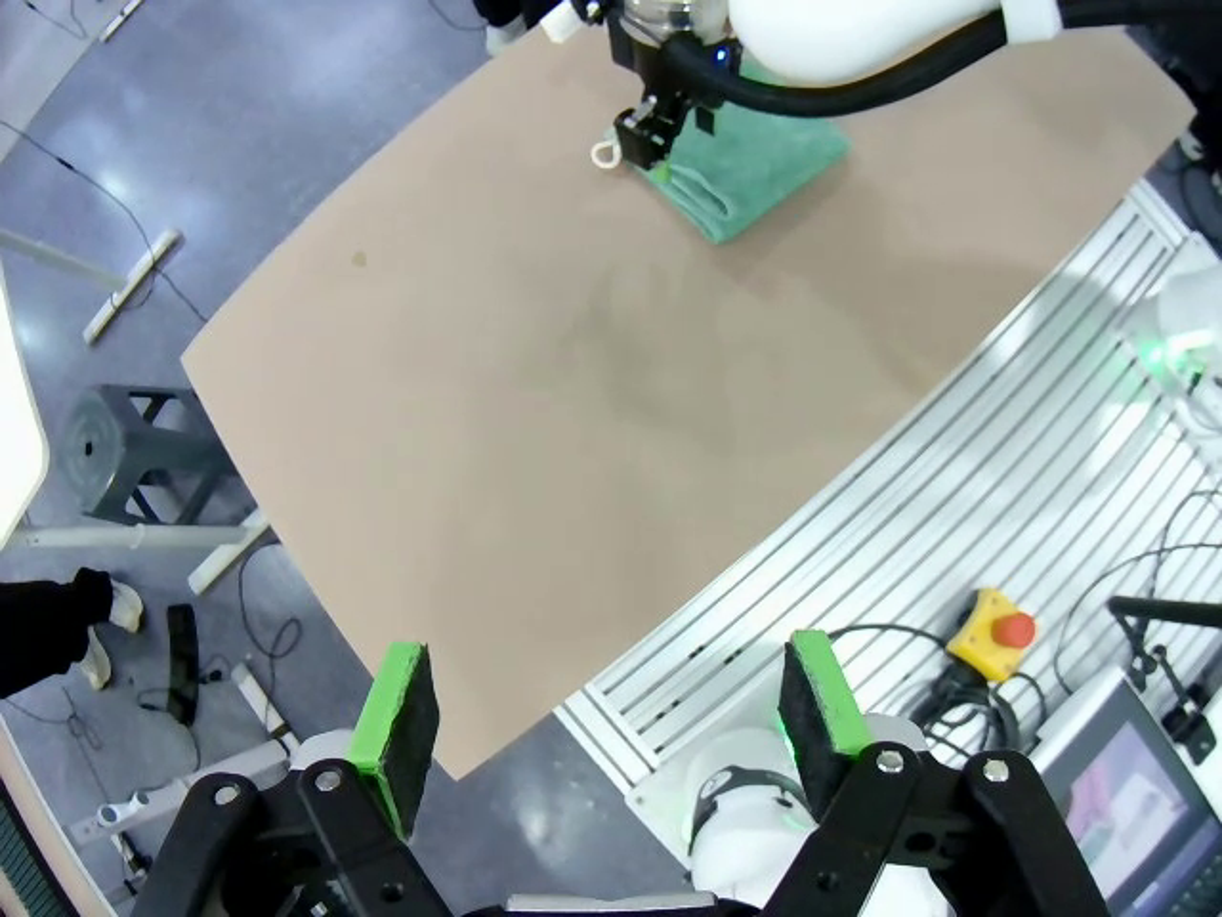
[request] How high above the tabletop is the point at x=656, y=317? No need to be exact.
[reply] 0 cm
